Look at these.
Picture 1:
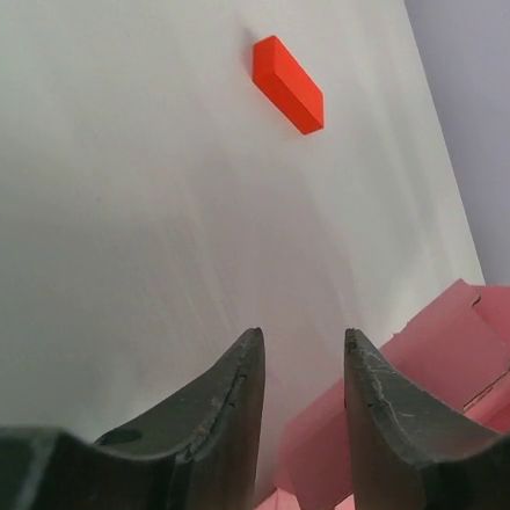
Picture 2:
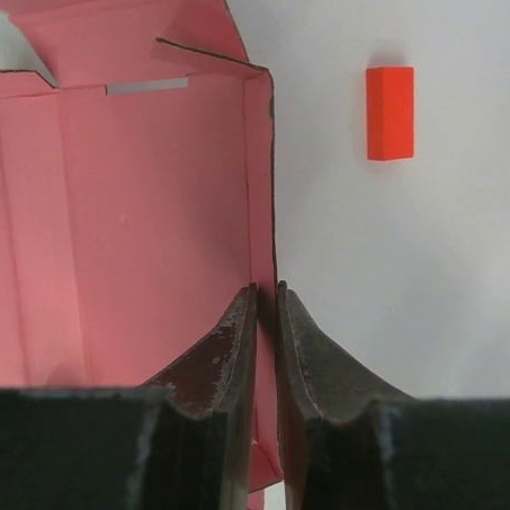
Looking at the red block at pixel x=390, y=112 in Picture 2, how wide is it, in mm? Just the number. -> 27
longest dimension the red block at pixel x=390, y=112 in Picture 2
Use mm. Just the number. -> 51
